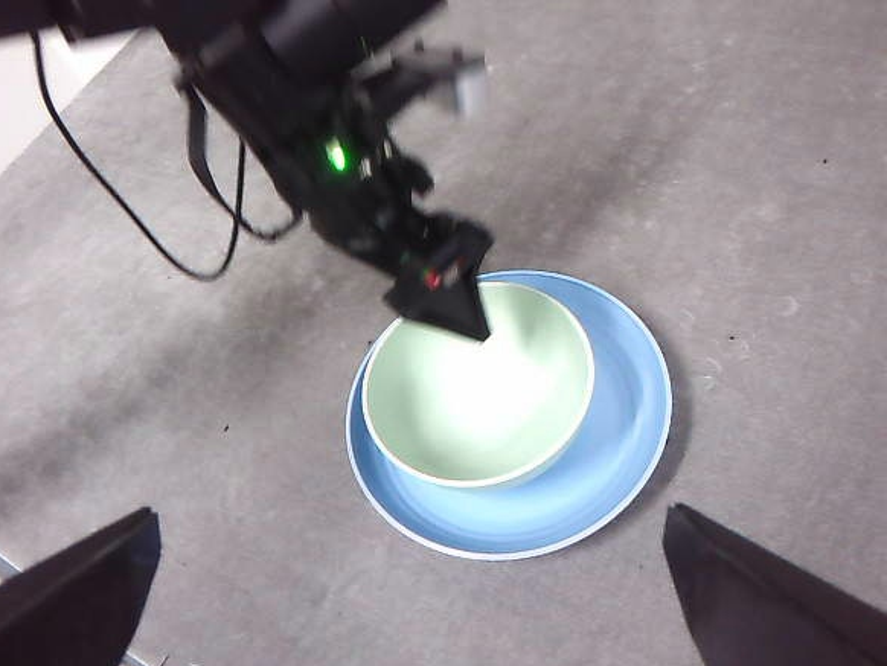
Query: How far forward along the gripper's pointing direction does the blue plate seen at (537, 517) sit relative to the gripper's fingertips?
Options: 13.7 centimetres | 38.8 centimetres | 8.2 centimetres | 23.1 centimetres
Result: 23.1 centimetres
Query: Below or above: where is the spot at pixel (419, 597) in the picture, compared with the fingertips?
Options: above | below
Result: below
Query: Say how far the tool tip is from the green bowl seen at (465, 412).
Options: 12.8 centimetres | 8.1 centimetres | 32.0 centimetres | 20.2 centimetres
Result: 32.0 centimetres
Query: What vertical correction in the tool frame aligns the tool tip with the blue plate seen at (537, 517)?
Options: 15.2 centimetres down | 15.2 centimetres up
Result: 15.2 centimetres down
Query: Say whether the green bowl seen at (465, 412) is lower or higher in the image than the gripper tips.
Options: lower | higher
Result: higher
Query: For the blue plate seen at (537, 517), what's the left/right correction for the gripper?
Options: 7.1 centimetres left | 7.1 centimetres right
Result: 7.1 centimetres right
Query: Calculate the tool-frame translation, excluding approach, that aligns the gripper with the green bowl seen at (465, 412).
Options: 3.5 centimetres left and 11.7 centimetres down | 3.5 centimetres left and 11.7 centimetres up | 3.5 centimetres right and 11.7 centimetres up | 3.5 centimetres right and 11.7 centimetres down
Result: 3.5 centimetres right and 11.7 centimetres down
